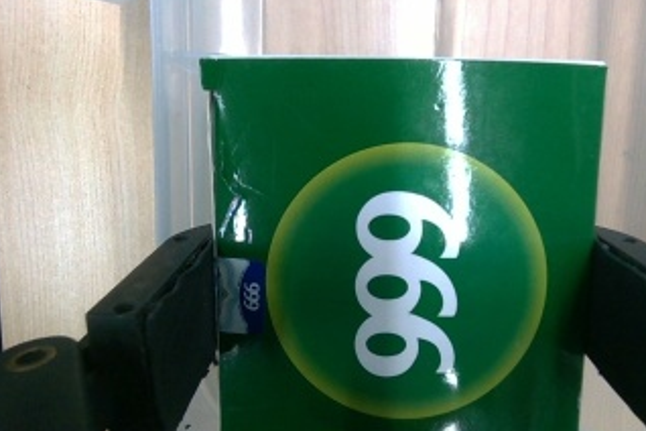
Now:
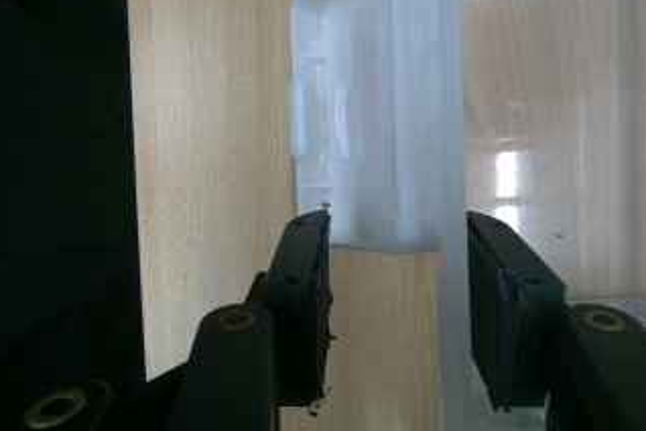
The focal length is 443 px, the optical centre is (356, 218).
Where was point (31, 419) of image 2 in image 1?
on the gripper
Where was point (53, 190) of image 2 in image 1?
out of view
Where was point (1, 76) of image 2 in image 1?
out of view
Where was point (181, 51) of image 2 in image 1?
out of view
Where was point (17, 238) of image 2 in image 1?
out of view
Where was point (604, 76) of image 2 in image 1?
out of view
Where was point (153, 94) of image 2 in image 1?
out of view
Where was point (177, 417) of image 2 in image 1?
on the gripper
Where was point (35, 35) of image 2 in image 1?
out of view
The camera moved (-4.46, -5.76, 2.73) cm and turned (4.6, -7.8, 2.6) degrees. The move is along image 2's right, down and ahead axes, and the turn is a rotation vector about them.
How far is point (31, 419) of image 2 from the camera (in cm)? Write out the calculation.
Match in image 1: it moves with the camera, so can't triangulate
Depth by eye ≈ 5.3 cm
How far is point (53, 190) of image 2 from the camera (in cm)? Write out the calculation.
Match in image 1: out of view, so can't triangulate
Depth by eye ≈ 20.0 cm
